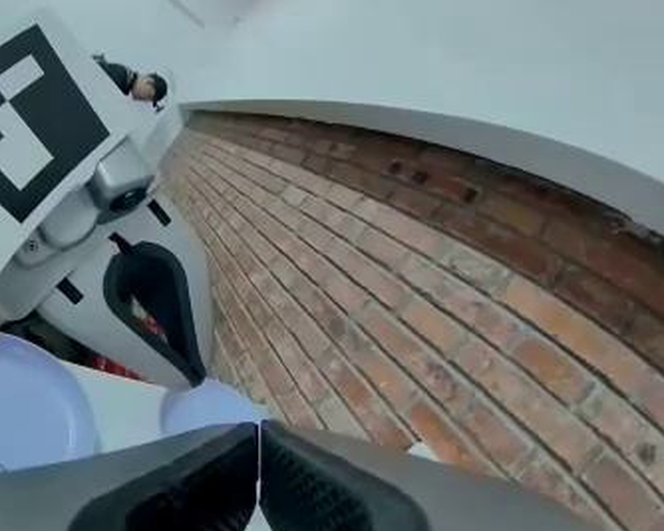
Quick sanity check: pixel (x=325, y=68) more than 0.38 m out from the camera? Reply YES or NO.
YES

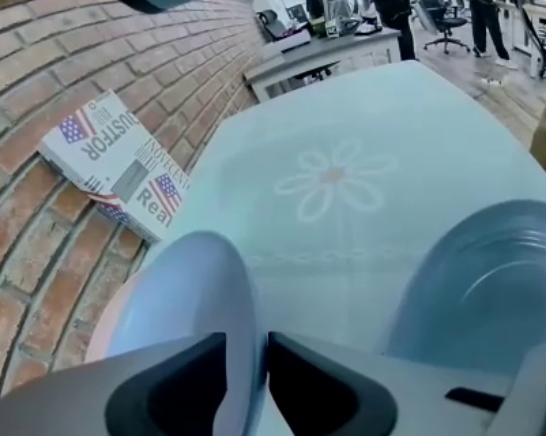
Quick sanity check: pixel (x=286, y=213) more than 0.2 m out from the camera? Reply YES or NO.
YES

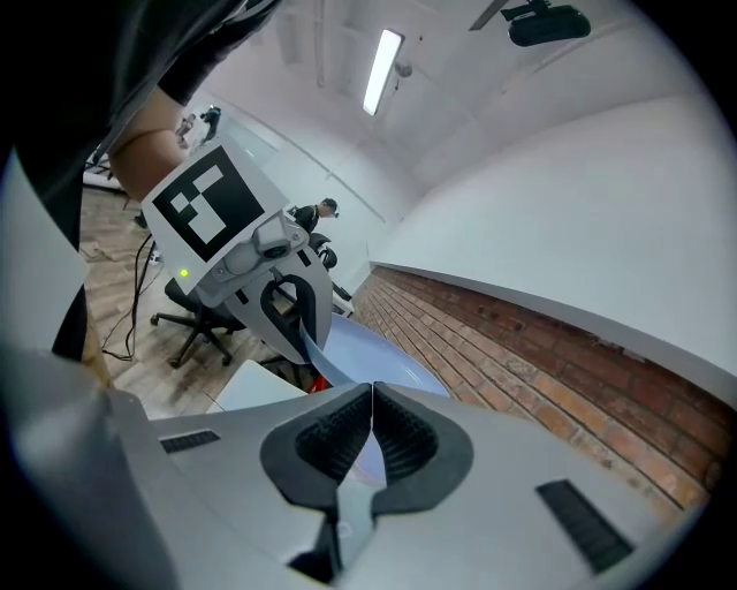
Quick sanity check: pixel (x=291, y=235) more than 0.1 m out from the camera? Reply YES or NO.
YES

